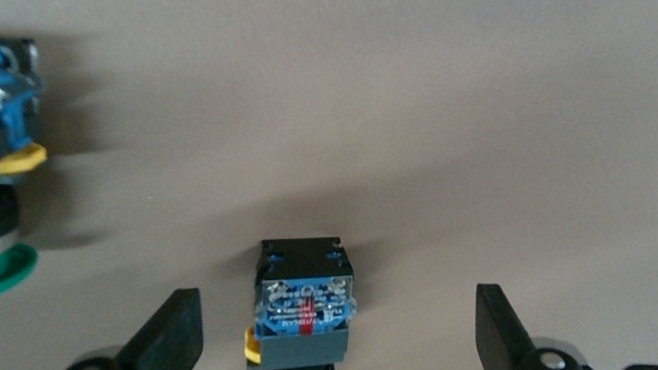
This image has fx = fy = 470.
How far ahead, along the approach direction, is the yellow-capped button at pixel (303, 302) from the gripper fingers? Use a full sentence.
The approach depth from the fingertips to the yellow-capped button at pixel (303, 302) is about 0.7 cm.
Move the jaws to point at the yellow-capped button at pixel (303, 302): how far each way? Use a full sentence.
The horizontal and vertical correction to target the yellow-capped button at pixel (303, 302) is 1.5 cm to the left and 0.6 cm down.
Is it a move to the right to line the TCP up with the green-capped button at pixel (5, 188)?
No.
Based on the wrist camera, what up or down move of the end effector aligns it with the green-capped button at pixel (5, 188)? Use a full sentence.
In gripper coordinates, the vertical delta from the gripper's pointing axis to the green-capped button at pixel (5, 188) is 4.3 cm up.
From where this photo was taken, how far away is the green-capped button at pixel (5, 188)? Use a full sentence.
Looking through the camera, the green-capped button at pixel (5, 188) is about 14.3 cm away.
